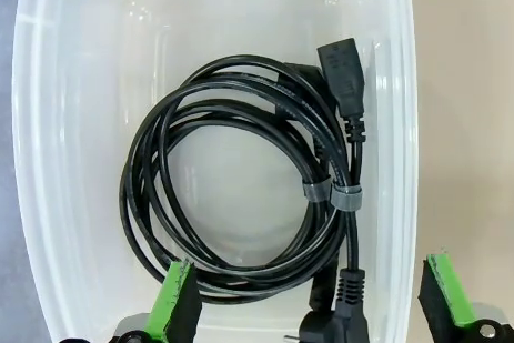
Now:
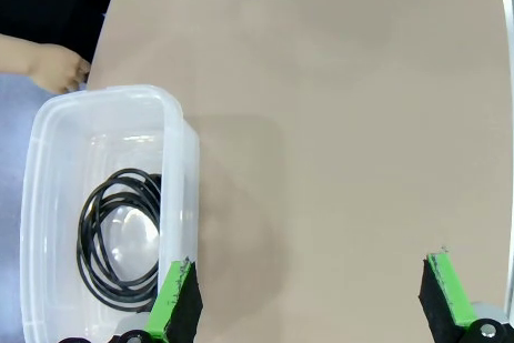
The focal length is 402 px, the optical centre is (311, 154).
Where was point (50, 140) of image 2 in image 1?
[56, 15]
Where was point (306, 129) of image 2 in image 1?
[513, 0]
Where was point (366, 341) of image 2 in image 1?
out of view
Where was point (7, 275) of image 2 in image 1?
out of view
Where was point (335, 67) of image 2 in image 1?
out of view
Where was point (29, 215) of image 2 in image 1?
[33, 180]
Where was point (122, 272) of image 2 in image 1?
[211, 233]
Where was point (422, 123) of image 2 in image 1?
out of view
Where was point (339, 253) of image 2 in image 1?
out of view
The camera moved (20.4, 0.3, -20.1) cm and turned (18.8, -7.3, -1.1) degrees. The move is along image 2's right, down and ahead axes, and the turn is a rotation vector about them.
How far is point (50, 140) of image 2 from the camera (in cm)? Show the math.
Same point in image 1: (56, 15)
Lens distortion: too large to triangulate
Depth by eye ≈ 43.2 cm
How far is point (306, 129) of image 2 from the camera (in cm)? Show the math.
Same point in image 1: (513, 0)
Lens distortion: too large to triangulate
Depth by eye ≈ 47.9 cm
